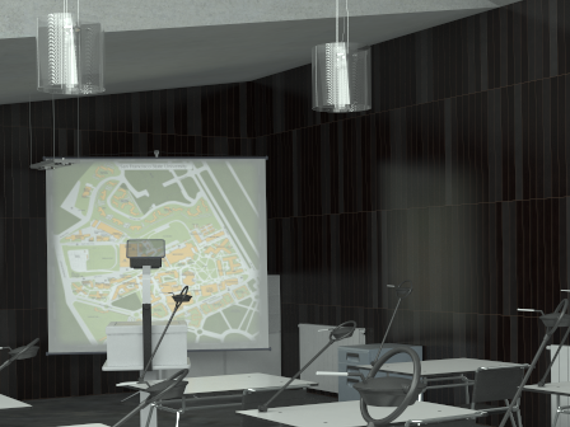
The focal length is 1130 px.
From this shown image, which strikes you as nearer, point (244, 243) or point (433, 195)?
point (433, 195)

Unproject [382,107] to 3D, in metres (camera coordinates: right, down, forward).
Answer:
(0.87, -0.94, 10.06)

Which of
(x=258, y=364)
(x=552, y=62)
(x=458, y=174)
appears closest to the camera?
(x=552, y=62)

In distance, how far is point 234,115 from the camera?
39.6 feet

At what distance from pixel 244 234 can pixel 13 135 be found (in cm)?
244

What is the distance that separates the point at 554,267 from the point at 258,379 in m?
2.78

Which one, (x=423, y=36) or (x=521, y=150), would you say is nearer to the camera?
(x=521, y=150)

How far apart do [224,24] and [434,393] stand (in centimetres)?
368

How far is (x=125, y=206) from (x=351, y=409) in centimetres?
569

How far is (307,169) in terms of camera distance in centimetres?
1115

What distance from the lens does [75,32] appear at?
585cm

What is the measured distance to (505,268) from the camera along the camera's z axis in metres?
8.59

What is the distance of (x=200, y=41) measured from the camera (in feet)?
27.0

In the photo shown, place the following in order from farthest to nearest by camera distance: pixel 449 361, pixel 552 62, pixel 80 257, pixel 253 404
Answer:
pixel 80 257 → pixel 552 62 → pixel 449 361 → pixel 253 404

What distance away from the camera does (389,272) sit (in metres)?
9.90

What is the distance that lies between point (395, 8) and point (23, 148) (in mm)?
4334

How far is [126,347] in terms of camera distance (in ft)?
23.4

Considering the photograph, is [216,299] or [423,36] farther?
[216,299]

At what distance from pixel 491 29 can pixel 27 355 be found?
5.55 m

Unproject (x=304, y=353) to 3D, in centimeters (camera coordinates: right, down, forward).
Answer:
(19, 138, 1100)

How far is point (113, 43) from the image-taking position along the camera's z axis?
303 inches

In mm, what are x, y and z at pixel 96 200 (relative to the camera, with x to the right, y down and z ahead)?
(-1723, -118, 10357)

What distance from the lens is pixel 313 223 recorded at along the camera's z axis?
11.0 metres
